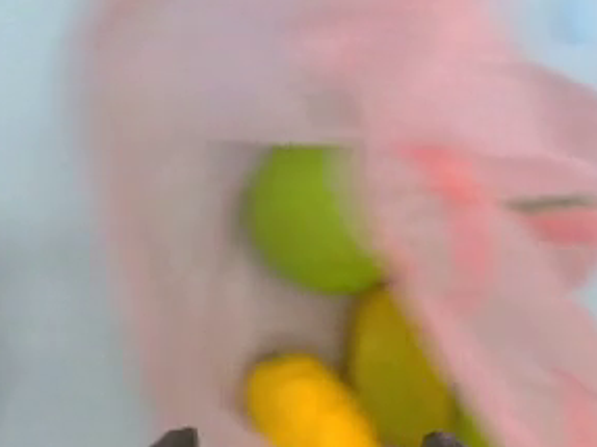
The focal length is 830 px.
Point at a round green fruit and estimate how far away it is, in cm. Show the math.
Position in the image: (306, 215)
Opposite edges: (280, 149), (328, 293)
Size in the image = √((328 − 280)² + (293 − 149)²) = 152 px
Physical size ≈ 7.3 cm
Depth = focal length × physical size / size in the image = 830 × 7.3 / 152 = 39.9 cm
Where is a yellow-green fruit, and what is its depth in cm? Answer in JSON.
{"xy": [400, 360], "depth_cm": 40.6}
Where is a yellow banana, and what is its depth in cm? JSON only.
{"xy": [338, 445], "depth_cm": 38.7}
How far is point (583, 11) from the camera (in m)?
0.528
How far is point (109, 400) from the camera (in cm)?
37.3
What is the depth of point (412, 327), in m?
0.405
